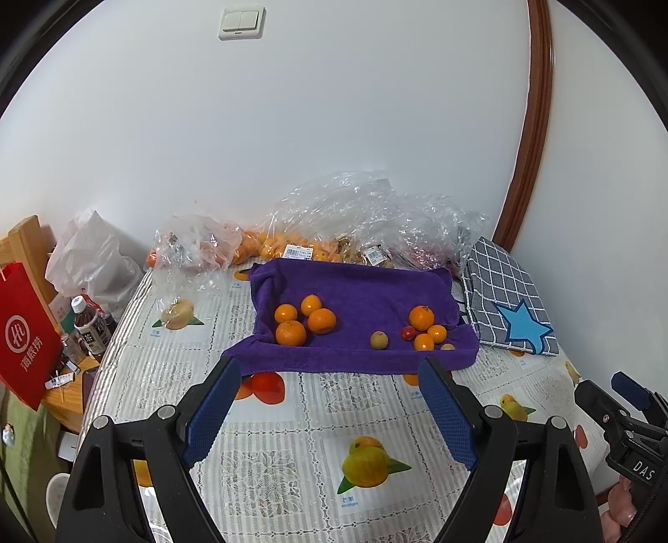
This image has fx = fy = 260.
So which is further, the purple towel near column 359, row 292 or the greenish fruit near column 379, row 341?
The purple towel, I'd say.
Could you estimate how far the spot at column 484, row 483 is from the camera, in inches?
Estimated at 1.6 inches.
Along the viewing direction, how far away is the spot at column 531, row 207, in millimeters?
Somewhere near 578 millimeters.
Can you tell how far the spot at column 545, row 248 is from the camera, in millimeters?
The camera is 544 millimeters from the spot at column 545, row 248.
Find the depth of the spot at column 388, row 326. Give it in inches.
About 15.9 inches from the camera.
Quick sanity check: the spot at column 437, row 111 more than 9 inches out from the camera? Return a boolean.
True
